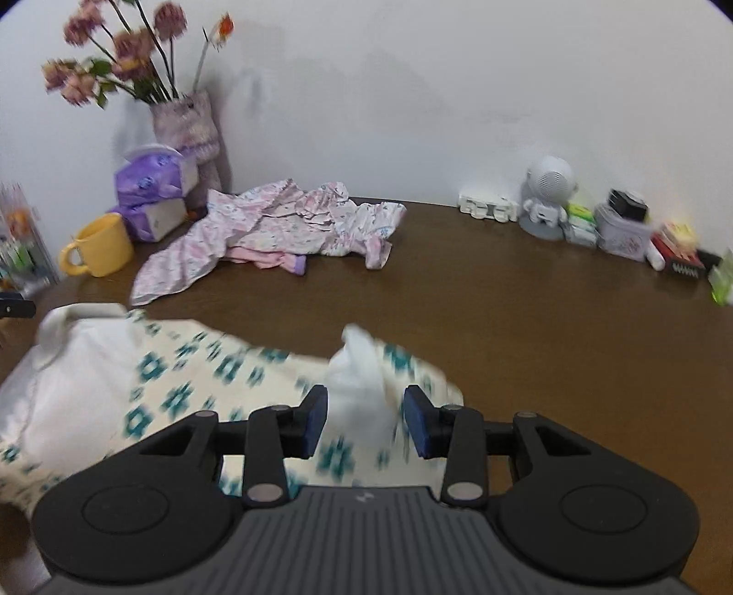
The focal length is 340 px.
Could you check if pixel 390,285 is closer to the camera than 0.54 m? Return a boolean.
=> True
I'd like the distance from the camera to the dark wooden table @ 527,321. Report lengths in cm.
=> The dark wooden table @ 527,321 sits about 35.7 cm away.
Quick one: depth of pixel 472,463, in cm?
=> It's 6.7 cm away.
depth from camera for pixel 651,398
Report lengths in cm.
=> It's roughly 26.0 cm from the lens.
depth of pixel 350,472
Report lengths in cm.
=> Roughly 22.8 cm.
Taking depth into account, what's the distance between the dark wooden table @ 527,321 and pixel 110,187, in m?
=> About 1.136 m, straight-line.
